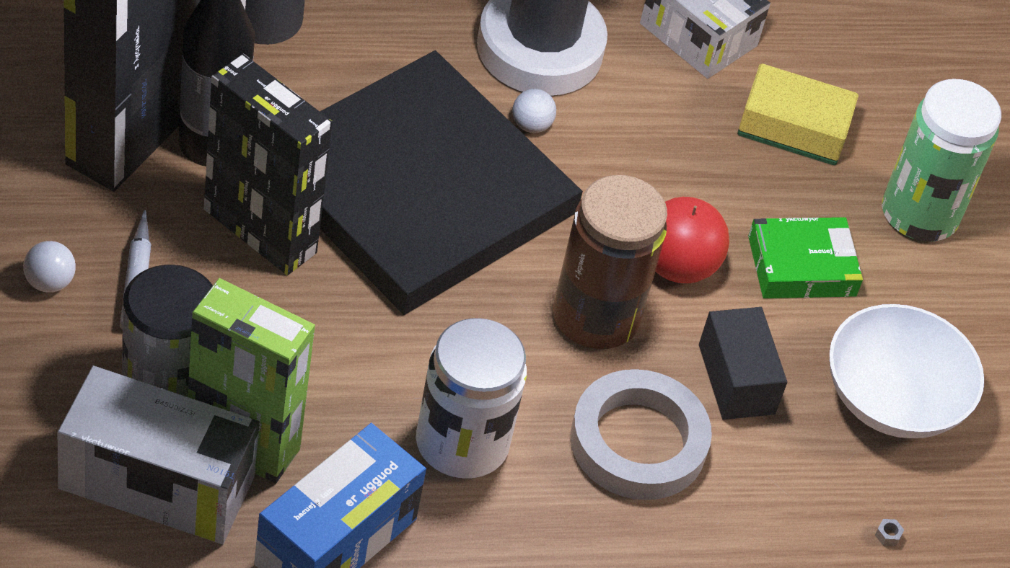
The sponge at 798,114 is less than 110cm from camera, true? No.
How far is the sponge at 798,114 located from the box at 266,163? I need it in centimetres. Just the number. 52
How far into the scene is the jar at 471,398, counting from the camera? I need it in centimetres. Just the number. 194
